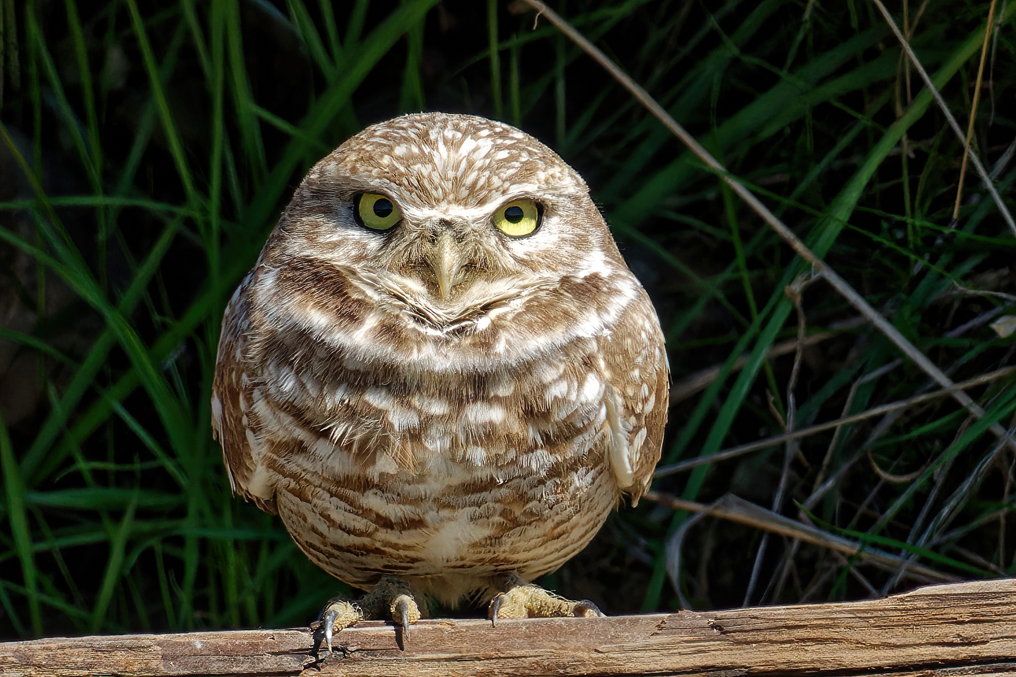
Could you tell me how far apart the owl at pixel (x=439, y=373) and the point at (x=589, y=486) really are?
0.072 m
Depth estimate for the owl at pixel (x=439, y=373), please.
0.433 m
The point at (x=389, y=513): more than 0.3 m from the lens or not?
Yes
what's the real distance the point at (x=389, y=513) to the point at (x=873, y=80)
0.289 m
What depth does the camera see the point at (x=589, y=486) at?
0.456 m
Tell me the distance from the viewpoint to the point at (x=873, y=80).
0.548 m
From where this photo was taken, how far away is the point at (x=161, y=179)?
0.618 m
